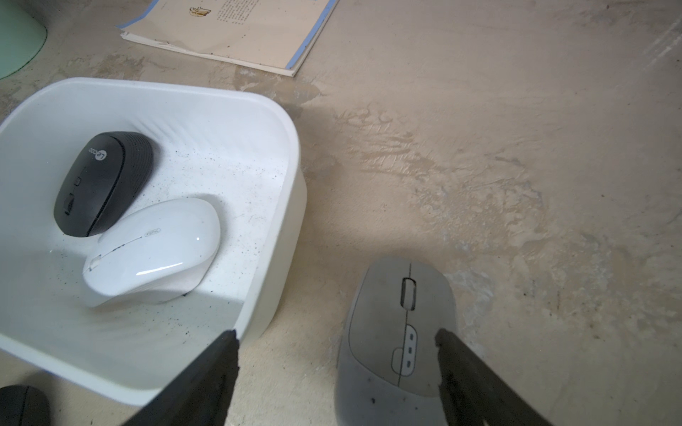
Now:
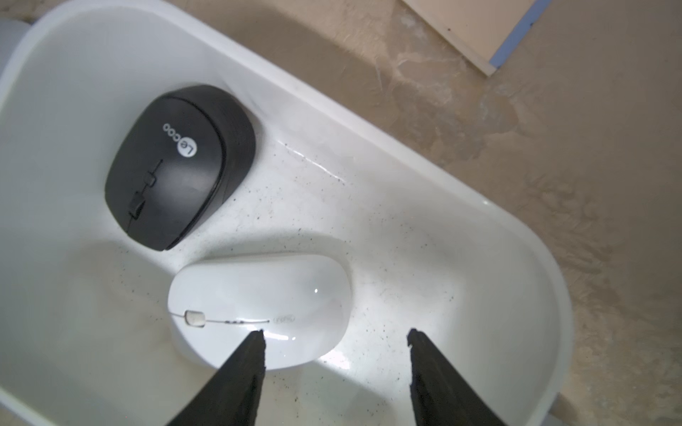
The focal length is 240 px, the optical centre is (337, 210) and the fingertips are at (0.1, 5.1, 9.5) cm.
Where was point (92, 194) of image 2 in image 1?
[44, 212]
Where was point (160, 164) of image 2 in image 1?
[83, 170]
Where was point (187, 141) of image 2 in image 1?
[101, 152]
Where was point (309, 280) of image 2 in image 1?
[177, 208]
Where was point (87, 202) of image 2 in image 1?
[40, 217]
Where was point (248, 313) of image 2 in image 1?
[128, 238]
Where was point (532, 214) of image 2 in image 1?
[347, 133]
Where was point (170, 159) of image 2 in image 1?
[90, 165]
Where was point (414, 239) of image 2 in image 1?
[266, 175]
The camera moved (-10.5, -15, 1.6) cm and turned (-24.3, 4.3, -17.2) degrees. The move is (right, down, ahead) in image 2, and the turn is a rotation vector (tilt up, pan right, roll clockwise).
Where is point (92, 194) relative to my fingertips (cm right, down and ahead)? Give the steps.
In image 1: (44, 212)
Lens distortion: small
With the camera's turn undone = (44, 212) rotated by (24.3, -4.3, 17.2) degrees = (-40, -27)
Shift in y = -27 − 194 = -221 px
Pixels from centre = -27 − 210 = -237 px
Depth = (focal length × move down − pixels from centre × move ahead) ÷ shift = (240 × (-15) − (-237) × 1.6) ÷ (-221) = (-3600 − (-379.2)) ÷ (-221) = -3220.8 ÷ (-221) = 14.6 cm
Right of the camera = (x − centre x) × depth ÷ focal length = (92 − 337) × 14.6 ÷ 240 = -14.9 cm
Down from the camera = (y − centre y) × depth ÷ focal length = (194 − 210) × 14.6 ÷ 240 = -1.0 cm
From the fingertips = (right, down, depth) − fingertips = (-14.9, -1.0, 14.6) − (0.1, 5.1, 9.5) = (-15.0, -6.1, 5.1) cm
Between the fingers? no
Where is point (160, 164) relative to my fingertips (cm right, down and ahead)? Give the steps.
In image 1: (83, 170)
Lens distortion: small
With the camera's turn undone = (83, 170) rotated by (24.3, -4.3, 17.2) degrees = (6, -80)
Shift in y = -80 − 164 = -244 px
Pixels from centre = -80 − 210 = -290 px
Depth = (focal length × move down − pixels from centre × move ahead) ÷ shift = (240 × (-15) − (-290) × 1.6) ÷ (-244) = (-3600 − (-464)) ÷ (-244) = -3136 ÷ (-244) = 12.9 cm
Right of the camera ≈ -9.5 cm
Down from the camera ≈ -2.3 cm
From the fingertips = (right, down, depth) − fingertips = (-9.5, -2.3, 12.9) − (0.1, 5.1, 9.5) = (-9.6, -7.4, 3.4) cm
Between the fingers? no
